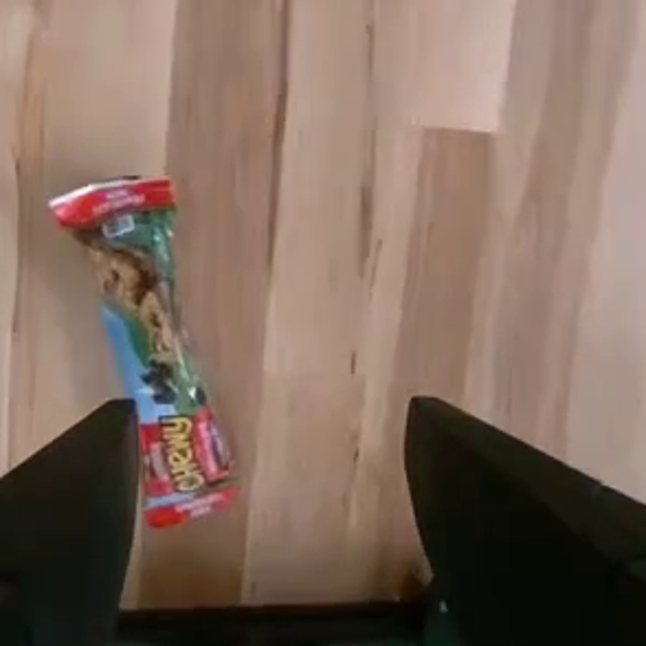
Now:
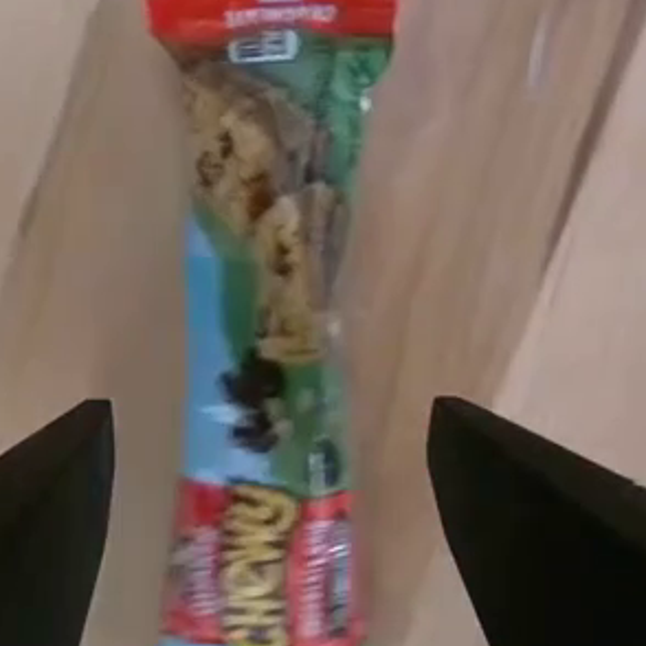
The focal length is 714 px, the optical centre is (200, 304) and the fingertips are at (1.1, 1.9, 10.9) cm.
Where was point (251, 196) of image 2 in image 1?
[133, 294]
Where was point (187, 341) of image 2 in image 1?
[120, 364]
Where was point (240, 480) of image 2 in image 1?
[162, 416]
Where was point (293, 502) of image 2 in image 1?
[188, 418]
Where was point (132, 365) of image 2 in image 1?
[93, 385]
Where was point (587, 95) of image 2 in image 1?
[266, 201]
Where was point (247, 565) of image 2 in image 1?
[177, 452]
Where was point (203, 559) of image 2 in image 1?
[157, 456]
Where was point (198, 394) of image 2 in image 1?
[134, 385]
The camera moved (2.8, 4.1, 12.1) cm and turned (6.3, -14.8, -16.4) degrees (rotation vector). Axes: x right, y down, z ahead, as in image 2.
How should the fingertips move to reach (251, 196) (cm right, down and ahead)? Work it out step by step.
Match in image 1: (133, 294)
Lens distortion: small
Corrected for the turn = (133, 294) rotated by (-6.3, 14.8, 16.4) degrees = (311, 380)
Disparity in y = 380 - 196 = 184 px
Pixels from centre = 380 - 304 = 76 px
Depth = (focal length · move down - pixels from centre · move ahead) / disparity = (714 · 4.1 - 76 · 12.1) / 184 = (2927.4 - 919.6) / 184 = 2007.8 / 184 = 10.9 cm
Right of the camera = (x - centre x) · depth / focal length = (251 - 200) · 10.9 / 714 = 0.8 cm
Down from the camera = (y - centre y) · depth / focal length = (196 - 304) · 10.9 / 714 = -1.6 cm
Offset = (right, down, depth) - fingertips = (0.8, -1.6, 10.9) - (1.1, 1.9, 10.9) = (-0.3, -3.5, 0.0) cm
Between the fingers? no
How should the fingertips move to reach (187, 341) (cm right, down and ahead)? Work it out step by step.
Match in image 1: (120, 364)
Lens distortion: small
Corrected for the turn = (120, 364) rotated by (-6.3, 14.8, 16.4) degrees = (278, 445)
Disparity in y = 445 - 341 = 104 px
Pixels from centre = 445 - 304 = 141 px
Depth = (focal length · move down - pixels from centre · move ahead) / disparity = (714 · 4.1 - 141 · 12.1) / 104 = (2927.4 - 1706.1) / 104 = 1221.3 / 104 = 11.7 cm
Right of the camera = (x - centre x) · depth / focal length = (187 - 200) · 11.7 / 714 = -0.2 cm
Down from the camera = (y - centre y) · depth / focal length = (341 - 304) · 11.7 / 714 = 0.6 cm
Offset = (right, down, depth) - fingertips = (-0.2, 0.6, 11.7) - (1.1, 1.9, 10.9) = (-1.3, -1.3, 0.8) cm
Between the fingers? maybe
